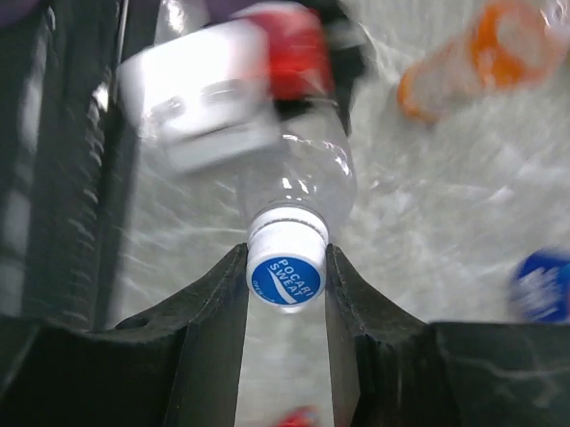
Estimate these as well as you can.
Checking: how far is the spot at x=83, y=180 from the spot at x=94, y=25 in cm? Round it. Leave out the unit. 16
does the camera sit more than 30 centimetres from the spot at x=94, y=25 yes
distance from camera to the spot at x=371, y=304 in cm? Round it. Leave out the unit. 9
Which one's further back, the spot at x=279, y=228 or the spot at x=422, y=93? spot at x=422, y=93
I need to know which is nearer the camera, the spot at x=83, y=180 or the spot at x=475, y=65. spot at x=475, y=65
At what distance from the camera does the spot at x=383, y=241 appear in cm? Round it. Leave out the unit. 42
I'm wondering how far the spot at x=422, y=93 is from the spot at x=383, y=241. (Unit: cm) Round it. Leave out the unit. 16
